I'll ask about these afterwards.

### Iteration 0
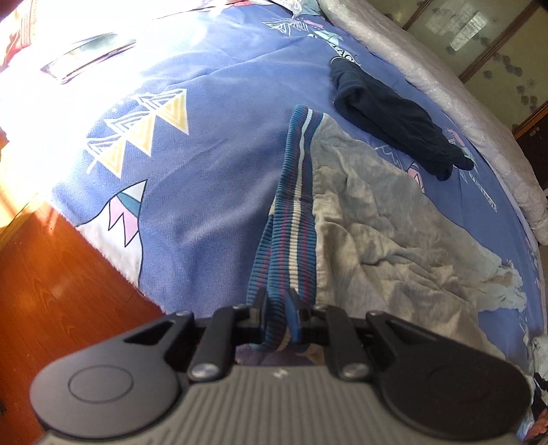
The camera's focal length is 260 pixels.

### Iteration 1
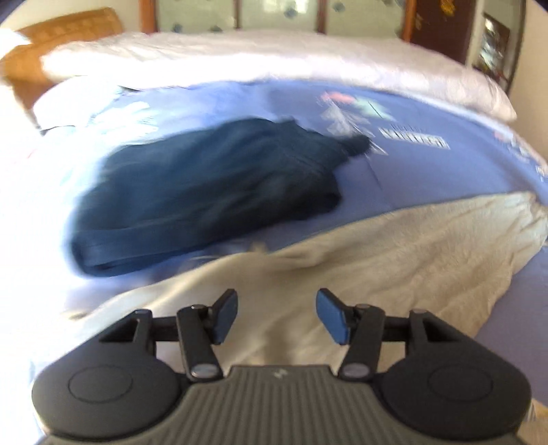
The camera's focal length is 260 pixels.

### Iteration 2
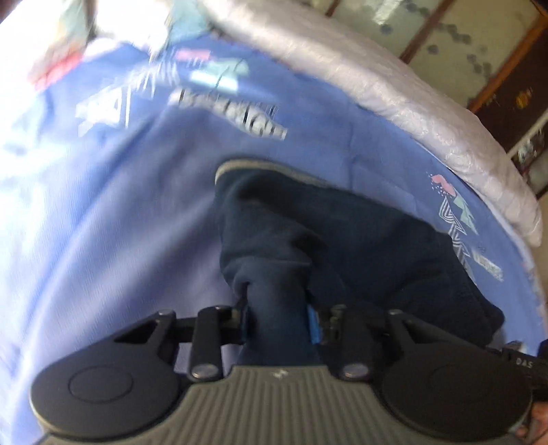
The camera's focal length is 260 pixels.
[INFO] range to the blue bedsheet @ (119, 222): 0.169m
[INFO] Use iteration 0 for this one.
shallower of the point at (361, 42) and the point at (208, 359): the point at (208, 359)
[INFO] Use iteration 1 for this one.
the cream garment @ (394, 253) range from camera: 0.220m
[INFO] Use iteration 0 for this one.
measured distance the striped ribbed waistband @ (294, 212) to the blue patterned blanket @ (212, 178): 0.082m
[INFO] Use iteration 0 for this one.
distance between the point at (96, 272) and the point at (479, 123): 1.355m
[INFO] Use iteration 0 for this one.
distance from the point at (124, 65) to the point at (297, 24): 0.525m
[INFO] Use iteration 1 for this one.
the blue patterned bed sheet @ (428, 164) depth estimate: 0.349m
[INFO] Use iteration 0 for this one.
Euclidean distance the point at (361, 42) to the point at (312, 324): 0.964m
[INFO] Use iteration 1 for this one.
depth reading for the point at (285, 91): 0.525m
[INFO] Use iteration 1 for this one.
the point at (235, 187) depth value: 0.227m
